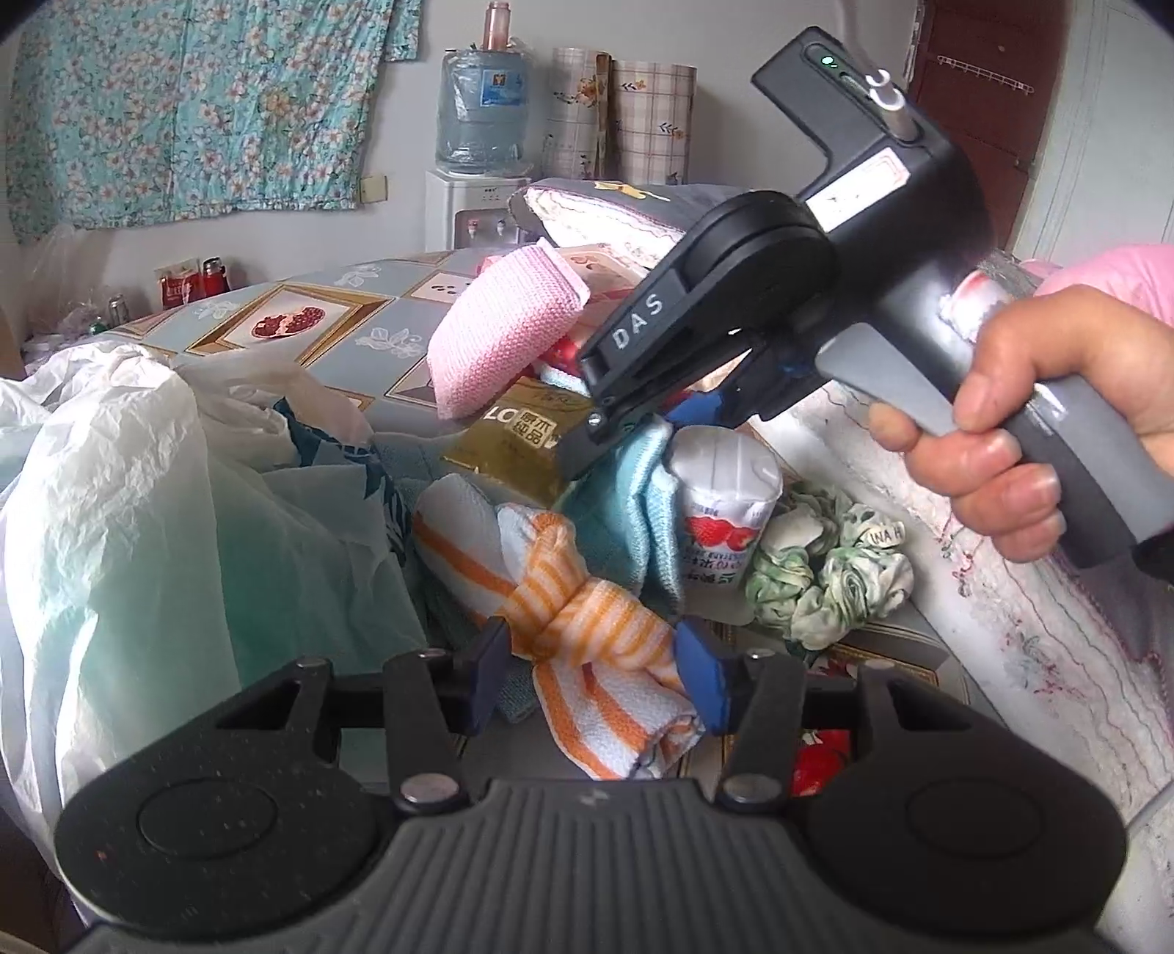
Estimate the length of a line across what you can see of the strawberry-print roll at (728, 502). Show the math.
Physical size ≈ 8.5 cm
Edges: (719, 427), (743, 624)
Apparent size = √((743 − 719)² + (624 − 427)²) = 198 px
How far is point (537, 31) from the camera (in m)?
1.217
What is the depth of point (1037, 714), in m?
0.188
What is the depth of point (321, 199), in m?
1.326
